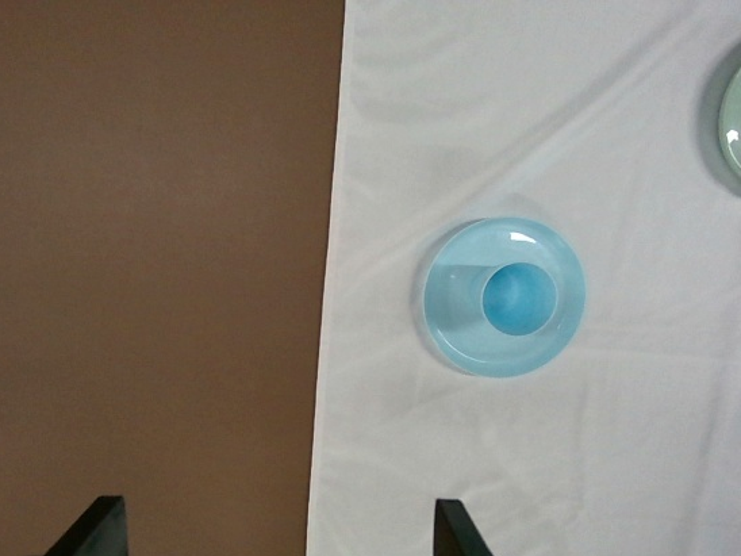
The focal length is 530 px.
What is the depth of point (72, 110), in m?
0.585
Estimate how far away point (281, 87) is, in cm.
57.5
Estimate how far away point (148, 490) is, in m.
0.666
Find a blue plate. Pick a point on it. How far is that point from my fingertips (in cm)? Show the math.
Where the fingertips would meet: at (279, 528), depth: about 16.4 cm
Blue plate: at (475, 345), depth: about 61.4 cm
Ahead = object depth - fingertip depth = 61.4 - 16.4 = 45.0 cm
Right of the fingertips: about 20.1 cm
Down from the fingertips: about -4.5 cm
Straight-line distance = sqrt(ahead^2 + right^2 + down^2) = sqrt(45.0^2 + 20.1^2 + (-4.5)^2) = 49.5 cm
